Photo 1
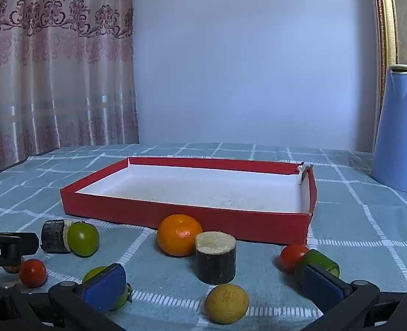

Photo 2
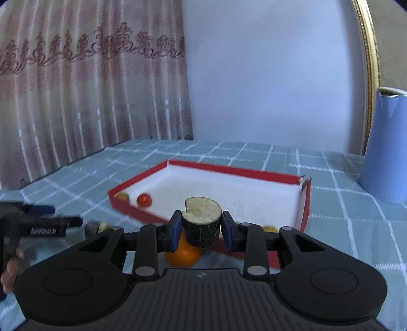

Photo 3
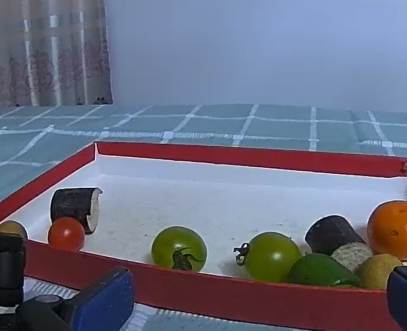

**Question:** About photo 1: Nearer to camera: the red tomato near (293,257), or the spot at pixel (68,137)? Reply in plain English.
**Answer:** The red tomato near (293,257) is nearer the lens.

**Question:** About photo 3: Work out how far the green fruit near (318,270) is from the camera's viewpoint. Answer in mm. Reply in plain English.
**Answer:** Approximately 224 millimetres.

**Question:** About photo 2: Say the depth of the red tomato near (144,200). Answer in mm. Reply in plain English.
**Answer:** The depth is 316 millimetres.

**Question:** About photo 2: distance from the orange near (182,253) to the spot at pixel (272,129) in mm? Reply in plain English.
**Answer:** The distance is about 1030 millimetres.

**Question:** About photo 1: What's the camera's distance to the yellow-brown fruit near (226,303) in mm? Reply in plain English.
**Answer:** It's about 162 millimetres away.

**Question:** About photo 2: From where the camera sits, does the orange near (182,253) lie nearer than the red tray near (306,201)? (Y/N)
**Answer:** Y

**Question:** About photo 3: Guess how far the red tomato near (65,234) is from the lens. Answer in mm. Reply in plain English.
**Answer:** Around 297 millimetres.

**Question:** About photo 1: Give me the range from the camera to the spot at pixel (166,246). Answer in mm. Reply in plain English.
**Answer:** Roughly 244 millimetres.

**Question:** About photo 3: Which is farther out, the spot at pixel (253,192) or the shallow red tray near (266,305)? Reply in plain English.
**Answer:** I think the spot at pixel (253,192).

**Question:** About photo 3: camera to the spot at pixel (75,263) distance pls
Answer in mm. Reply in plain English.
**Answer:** 253 millimetres or so.

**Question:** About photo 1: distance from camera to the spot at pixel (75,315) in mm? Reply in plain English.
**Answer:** 63 millimetres.

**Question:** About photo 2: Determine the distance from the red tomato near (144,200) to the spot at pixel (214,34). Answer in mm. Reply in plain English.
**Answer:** Around 1234 millimetres.

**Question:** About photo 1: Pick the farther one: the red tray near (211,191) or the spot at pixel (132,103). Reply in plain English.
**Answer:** That would be the spot at pixel (132,103).

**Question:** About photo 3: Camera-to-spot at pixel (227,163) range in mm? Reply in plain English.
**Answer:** That's 406 millimetres.

